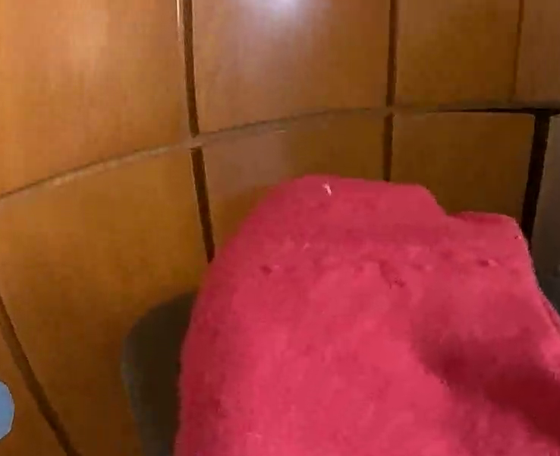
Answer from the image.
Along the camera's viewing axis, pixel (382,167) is 36.3 in out.
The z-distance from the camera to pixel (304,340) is 10.3 in.
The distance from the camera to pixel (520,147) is 42.0 in.
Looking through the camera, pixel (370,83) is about 33.4 in away.
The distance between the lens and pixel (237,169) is 31.0 in.
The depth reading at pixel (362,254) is 12.2 in.
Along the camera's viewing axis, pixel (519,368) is 9.2 in out.
